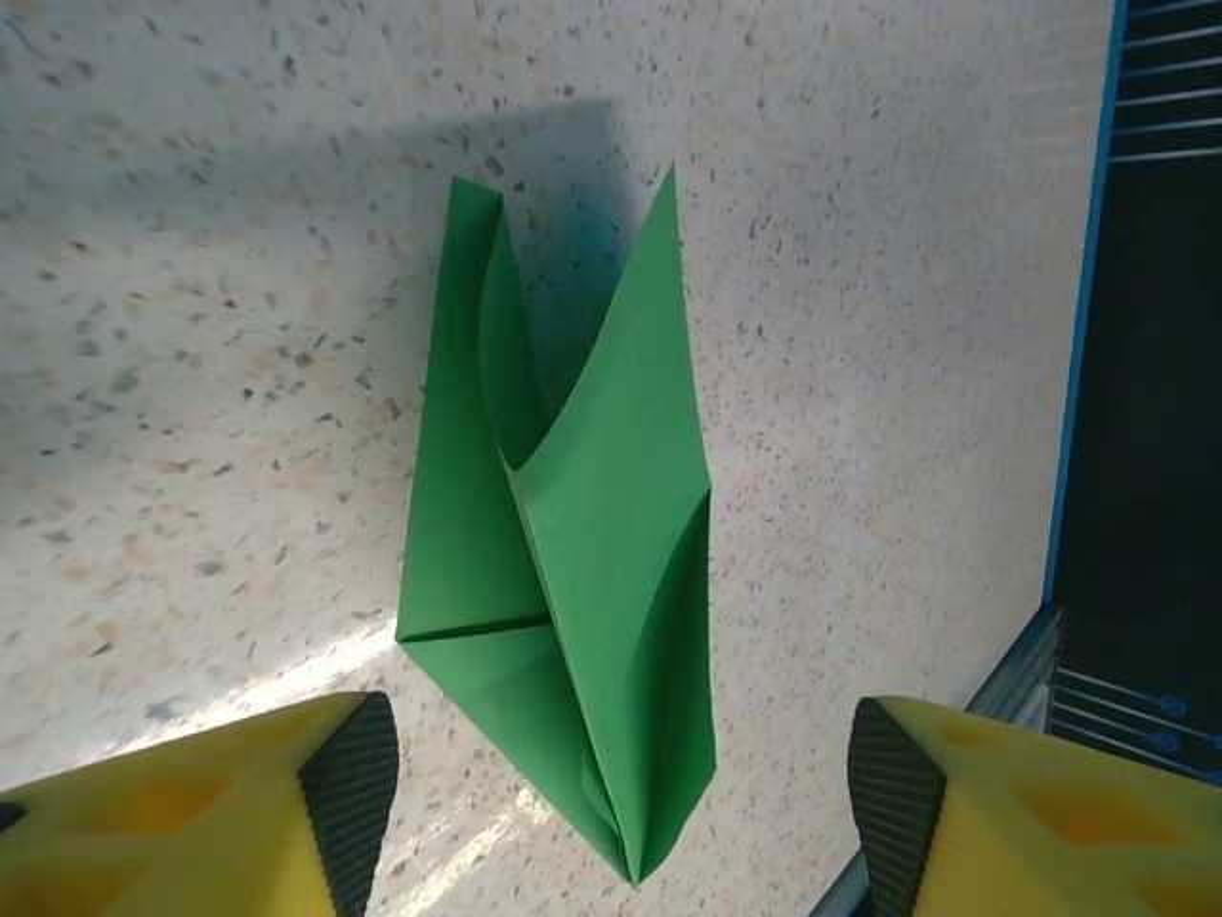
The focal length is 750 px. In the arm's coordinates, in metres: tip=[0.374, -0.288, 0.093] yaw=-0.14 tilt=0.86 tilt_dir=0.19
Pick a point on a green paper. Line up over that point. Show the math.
Green paper: pixel (510, 581)
Spot straight below the gripper: (322, 569)
Offset right in the picture ≈ 0.046 m
Offset up in the picture ≈ -0.016 m
Picture right, in the arm's axes = (cos(yaw), sin(yaw)) = (cos(-0.14), sin(-0.14)) = (0.990, -0.140)
Picture up, in the arm's axes = (-sin(yaw), cos(yaw)) = (0.140, 0.990)
Move = offset right × picture right + offset up × picture up = 0.046 × (0.990, -0.140) + (-0.016) × (0.140, 0.990) = (0.043, -0.022) m
Goal = tip + move = (0.374, -0.288) + (0.043, -0.022) = (0.417, -0.310) m
Length of the move = √(0.043² + (-0.022)²) = 0.048 m
Lined up before the move (within 0.02 m)? 0.048 ≥ 0.02, so no
